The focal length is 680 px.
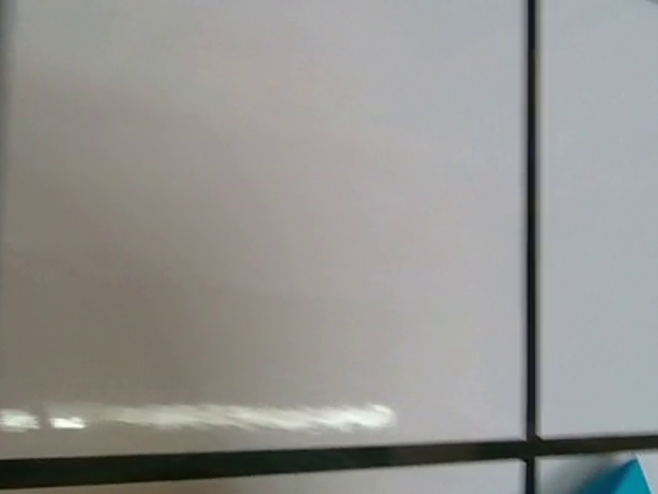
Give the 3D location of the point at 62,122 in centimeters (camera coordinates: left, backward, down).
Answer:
(3.7, -9.2, -1.7)

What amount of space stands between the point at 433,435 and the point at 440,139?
0.174ft

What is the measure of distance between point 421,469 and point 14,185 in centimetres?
8.1

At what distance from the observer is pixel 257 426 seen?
4.01 inches

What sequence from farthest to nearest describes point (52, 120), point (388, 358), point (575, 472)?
point (575, 472) > point (388, 358) > point (52, 120)

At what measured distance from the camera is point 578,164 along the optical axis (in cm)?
14.6

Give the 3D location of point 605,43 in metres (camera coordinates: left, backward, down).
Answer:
(-0.058, -0.155, -0.043)

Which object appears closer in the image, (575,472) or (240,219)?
(240,219)

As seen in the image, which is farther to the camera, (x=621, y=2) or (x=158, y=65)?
(x=621, y=2)

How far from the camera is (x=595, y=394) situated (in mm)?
142

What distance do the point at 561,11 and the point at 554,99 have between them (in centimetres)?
1.9

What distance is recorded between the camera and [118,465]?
9.0 centimetres

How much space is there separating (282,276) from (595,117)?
3.24 inches

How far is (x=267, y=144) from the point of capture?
0.356 ft

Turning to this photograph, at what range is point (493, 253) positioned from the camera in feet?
0.43

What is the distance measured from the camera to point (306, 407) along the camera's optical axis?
0.11 metres

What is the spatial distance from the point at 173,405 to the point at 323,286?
0.03 meters

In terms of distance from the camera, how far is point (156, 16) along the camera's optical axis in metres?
0.10

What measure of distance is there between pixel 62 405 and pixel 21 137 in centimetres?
3.7

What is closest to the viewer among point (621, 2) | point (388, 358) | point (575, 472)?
point (388, 358)

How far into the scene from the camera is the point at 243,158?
106mm

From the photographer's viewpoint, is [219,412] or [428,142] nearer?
[219,412]

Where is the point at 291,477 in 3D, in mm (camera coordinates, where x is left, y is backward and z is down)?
(6, -104, 36)
